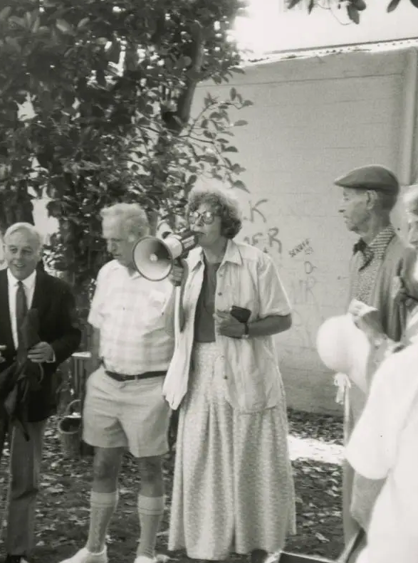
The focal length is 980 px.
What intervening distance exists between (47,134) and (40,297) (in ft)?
4.10

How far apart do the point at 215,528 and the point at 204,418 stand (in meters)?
0.54

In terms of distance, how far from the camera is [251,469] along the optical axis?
491cm

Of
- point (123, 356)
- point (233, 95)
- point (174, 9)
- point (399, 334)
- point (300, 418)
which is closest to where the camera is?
point (399, 334)

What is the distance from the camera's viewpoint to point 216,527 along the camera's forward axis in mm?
4871

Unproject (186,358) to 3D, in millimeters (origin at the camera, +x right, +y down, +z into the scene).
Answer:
(-111, 386, 4947)

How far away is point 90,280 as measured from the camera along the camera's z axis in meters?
7.79

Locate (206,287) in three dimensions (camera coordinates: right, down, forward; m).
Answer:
(-0.01, 0.03, 5.06)

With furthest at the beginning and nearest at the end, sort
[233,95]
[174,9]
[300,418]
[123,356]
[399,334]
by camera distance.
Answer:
[300,418], [233,95], [174,9], [123,356], [399,334]

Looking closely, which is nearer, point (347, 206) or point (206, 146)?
point (347, 206)

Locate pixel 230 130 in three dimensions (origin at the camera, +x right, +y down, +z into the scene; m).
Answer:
(0.23, -1.65, 10.71)

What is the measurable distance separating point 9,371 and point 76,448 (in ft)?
9.52

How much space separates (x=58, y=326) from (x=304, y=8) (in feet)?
23.1

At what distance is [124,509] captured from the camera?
6598 mm

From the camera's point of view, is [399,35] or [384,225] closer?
[384,225]

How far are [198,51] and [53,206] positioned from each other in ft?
5.11

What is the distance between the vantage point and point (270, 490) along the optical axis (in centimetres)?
489

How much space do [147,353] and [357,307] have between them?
6.20 ft

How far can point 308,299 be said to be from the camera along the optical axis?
1018 cm

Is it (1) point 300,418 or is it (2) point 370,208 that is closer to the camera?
(2) point 370,208

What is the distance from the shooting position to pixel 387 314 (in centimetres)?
428

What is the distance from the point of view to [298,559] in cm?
280

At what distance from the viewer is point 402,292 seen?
4111 mm
